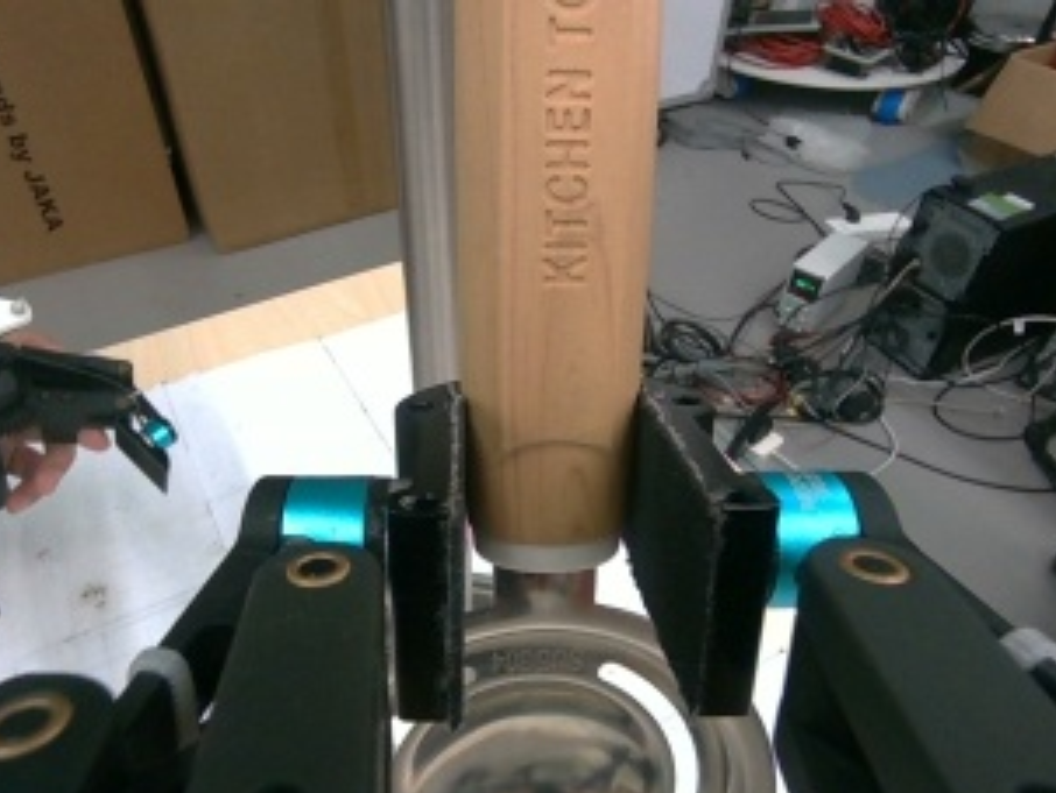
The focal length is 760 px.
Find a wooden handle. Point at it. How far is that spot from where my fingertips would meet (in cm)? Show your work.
Where the fingertips would meet: at (527, 462), depth ≈ 11.2 cm
Wooden handle: at (554, 57), depth ≈ 8.5 cm
Forward = object depth - fingertip depth = 8.5 - 11.2 = -2.7 cm
Right of the fingertips ≈ 0.1 cm
Down from the fingertips ≈ -4.7 cm
Total distance = √(forward² + right² + down²) = √((-2.7)² + 0.1² + (-4.7)²) = 5.4 cm
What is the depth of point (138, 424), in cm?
39.1
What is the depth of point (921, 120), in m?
2.451
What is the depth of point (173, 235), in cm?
193.0
